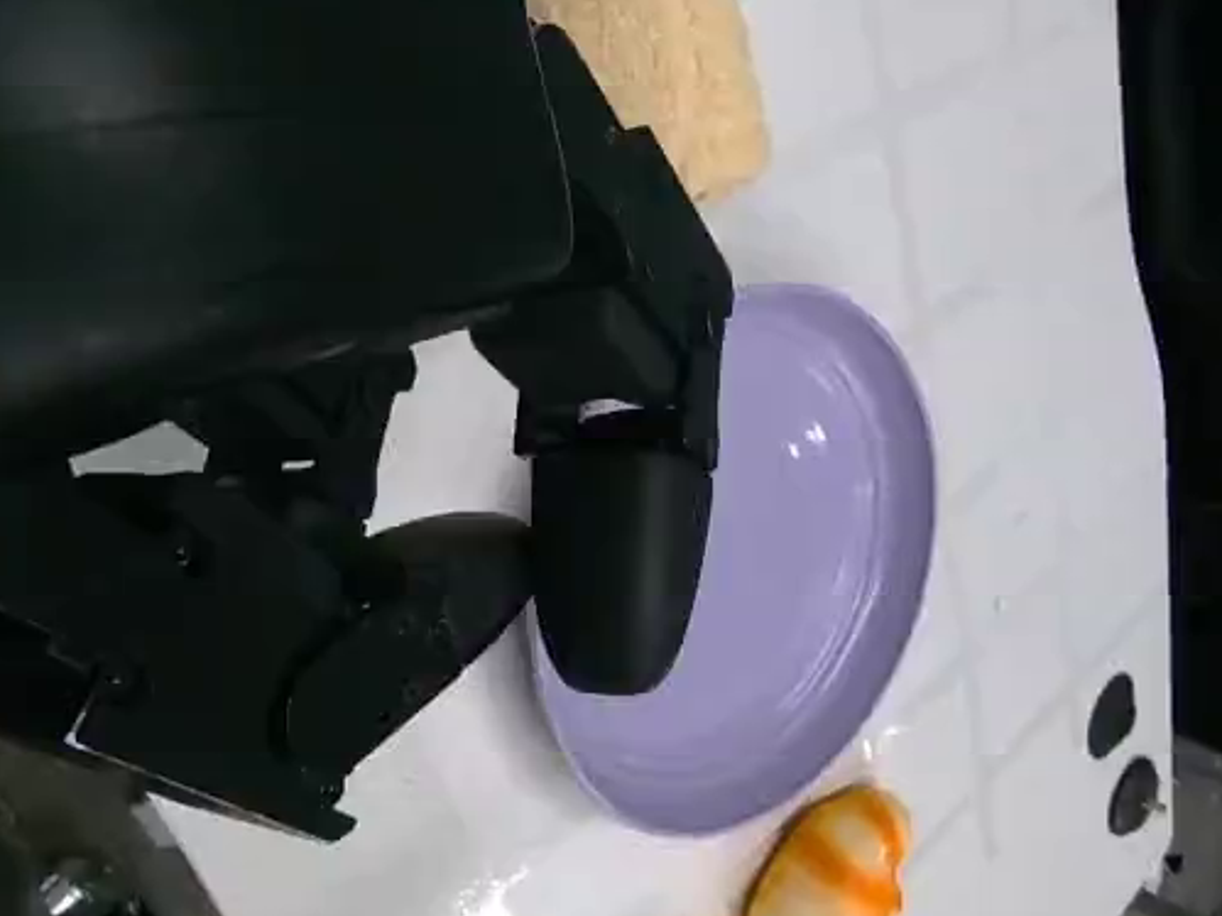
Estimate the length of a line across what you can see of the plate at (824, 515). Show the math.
Real size: about 19.4 cm
Edges: (618, 815), (897, 348)
Size in the image = sqrt((897 - 618)^2 + (815 - 348)^2) = 544 px
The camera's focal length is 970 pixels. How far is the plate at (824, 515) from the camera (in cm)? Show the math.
Depth = focal length * real size / size in the image = 970 * 19.4 / 544 = 34.6 cm
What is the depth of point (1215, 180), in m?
0.712
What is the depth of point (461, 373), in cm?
27.6
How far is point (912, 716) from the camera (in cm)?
46.0
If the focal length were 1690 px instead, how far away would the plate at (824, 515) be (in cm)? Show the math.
Depth = focal length * real size / size in the image = 1690 * 19.4 / 544 = 60.3 cm
